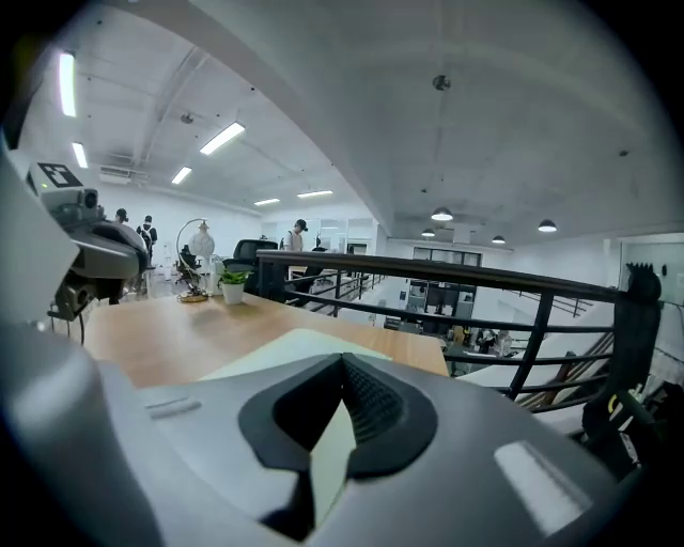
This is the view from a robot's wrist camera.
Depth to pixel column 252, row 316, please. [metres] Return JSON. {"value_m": 0.597}
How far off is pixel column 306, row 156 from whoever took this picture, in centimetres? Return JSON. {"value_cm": 397.1}
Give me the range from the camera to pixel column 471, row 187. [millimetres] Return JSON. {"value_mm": 3748}
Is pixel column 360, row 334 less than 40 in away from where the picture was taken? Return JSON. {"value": true}
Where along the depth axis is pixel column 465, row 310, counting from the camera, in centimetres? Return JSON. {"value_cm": 695.2}
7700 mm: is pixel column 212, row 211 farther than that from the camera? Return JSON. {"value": false}
